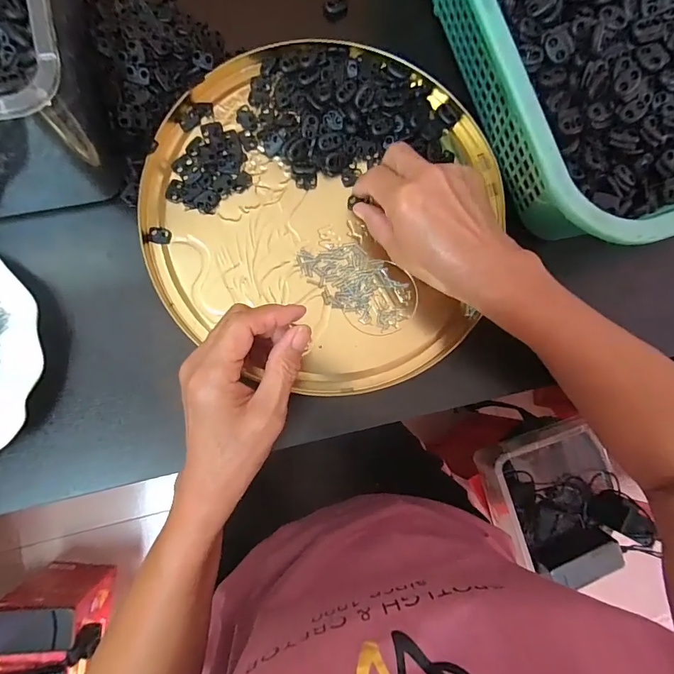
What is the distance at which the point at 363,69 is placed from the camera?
1.192 feet

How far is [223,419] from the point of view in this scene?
0.818 feet

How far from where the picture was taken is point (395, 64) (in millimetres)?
371

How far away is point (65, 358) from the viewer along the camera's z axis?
33.0 cm

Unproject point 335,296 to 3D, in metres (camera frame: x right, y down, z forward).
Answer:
(-0.001, -0.034, 0.350)

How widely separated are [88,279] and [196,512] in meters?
0.210

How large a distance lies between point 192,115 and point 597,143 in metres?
0.319

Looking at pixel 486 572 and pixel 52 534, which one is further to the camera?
pixel 52 534

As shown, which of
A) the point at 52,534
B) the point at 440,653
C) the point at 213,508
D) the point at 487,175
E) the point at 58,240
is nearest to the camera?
the point at 440,653

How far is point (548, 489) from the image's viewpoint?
30.29 inches

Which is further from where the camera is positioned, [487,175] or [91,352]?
[487,175]

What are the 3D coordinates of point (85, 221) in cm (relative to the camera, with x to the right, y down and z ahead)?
(-21.0, -9.7, 35.1)

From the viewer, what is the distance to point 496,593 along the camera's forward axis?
0.864ft

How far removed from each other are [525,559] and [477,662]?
44.9 centimetres

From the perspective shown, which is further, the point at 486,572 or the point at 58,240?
the point at 58,240

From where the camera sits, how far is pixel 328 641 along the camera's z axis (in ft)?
0.827

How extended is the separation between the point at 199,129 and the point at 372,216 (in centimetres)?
16.7

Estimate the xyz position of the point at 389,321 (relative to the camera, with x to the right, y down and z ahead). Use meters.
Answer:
(0.044, -0.013, 0.351)

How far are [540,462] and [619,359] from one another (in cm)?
57.4

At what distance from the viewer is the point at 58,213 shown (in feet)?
1.127

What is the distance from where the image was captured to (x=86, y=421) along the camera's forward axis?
339 millimetres

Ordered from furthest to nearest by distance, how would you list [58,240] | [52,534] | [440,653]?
[52,534]
[58,240]
[440,653]

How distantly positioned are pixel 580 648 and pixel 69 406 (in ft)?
1.212
